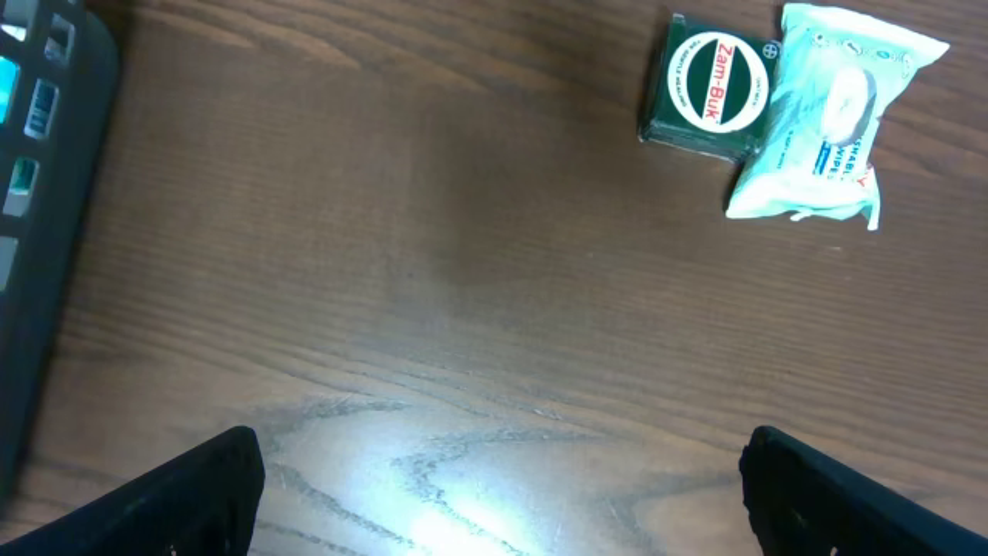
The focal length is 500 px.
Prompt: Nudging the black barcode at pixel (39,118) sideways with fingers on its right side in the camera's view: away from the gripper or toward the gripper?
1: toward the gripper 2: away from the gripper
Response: 2: away from the gripper

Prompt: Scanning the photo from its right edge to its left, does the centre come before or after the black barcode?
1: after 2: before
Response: 2: before

